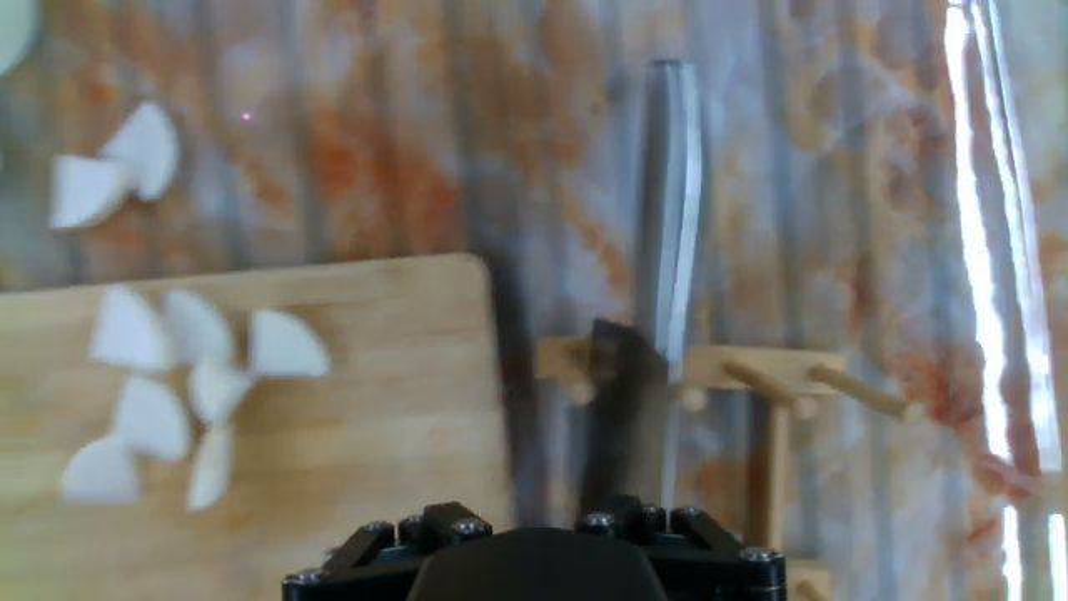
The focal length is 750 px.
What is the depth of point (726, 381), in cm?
38.3
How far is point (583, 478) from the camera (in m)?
0.40
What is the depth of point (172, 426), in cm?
36.2
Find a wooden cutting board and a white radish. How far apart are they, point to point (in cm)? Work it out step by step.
Wooden cutting board: pixel (369, 443), depth ≈ 37.5 cm
White radish: pixel (287, 351), depth ≈ 36.0 cm
Offset in the image plane ≈ 5.8 cm
Depth offset = 37.5 - 36.0 = 1.5 cm
Distance = sqrt(offset in the image plane^2 + depth offset^2) = sqrt(5.8^2 + 1.5^2) = 6.0 cm
